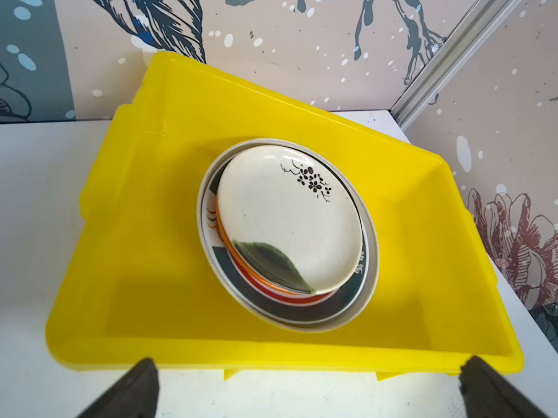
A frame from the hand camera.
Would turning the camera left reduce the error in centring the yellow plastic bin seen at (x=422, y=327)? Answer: No
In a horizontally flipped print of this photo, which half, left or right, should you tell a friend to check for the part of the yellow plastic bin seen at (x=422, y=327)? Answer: Left
